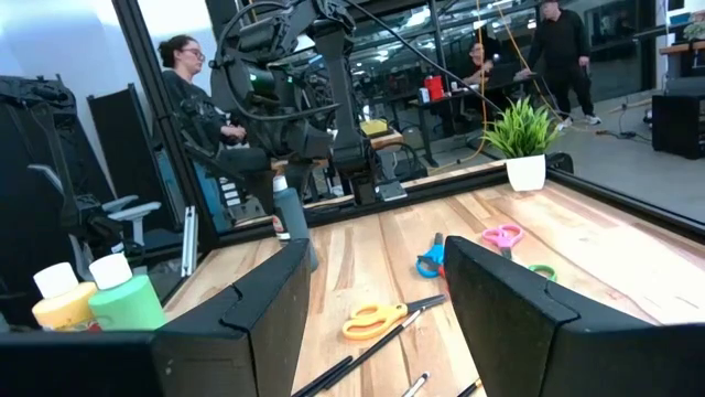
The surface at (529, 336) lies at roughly 0.07 m from the camera.
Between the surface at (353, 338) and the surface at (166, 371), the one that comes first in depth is the surface at (166, 371).
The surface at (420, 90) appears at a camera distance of 3.85 m.
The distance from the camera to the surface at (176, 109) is 0.73 m.
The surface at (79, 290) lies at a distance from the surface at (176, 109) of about 0.49 m.
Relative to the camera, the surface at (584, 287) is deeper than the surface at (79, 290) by 0.06 m.
